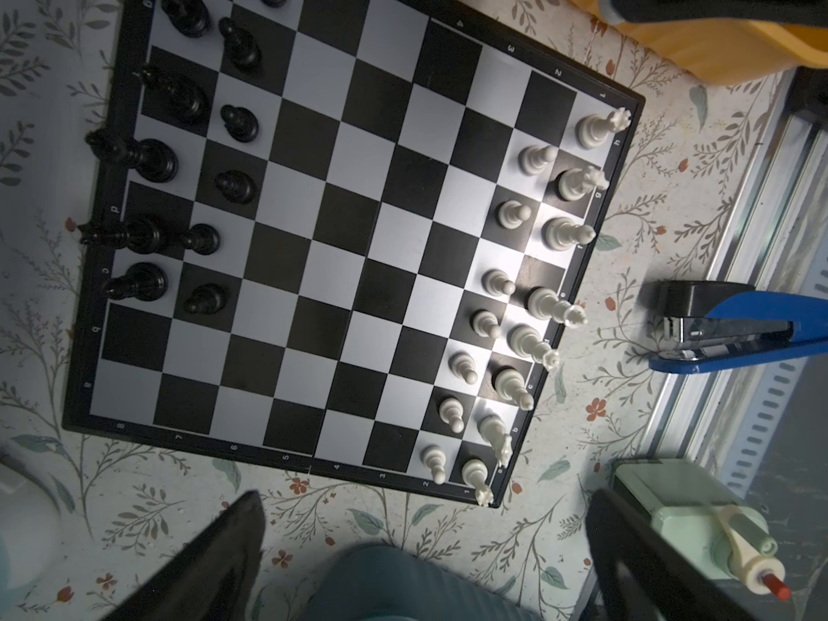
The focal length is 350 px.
**Where, left or right, would the blue stapler be in a left-right mirrored copy of the picture?**
left

**To close the horizontal gap between the blue stapler and the gripper by moving only the gripper, should it be shifted right or left?**
right

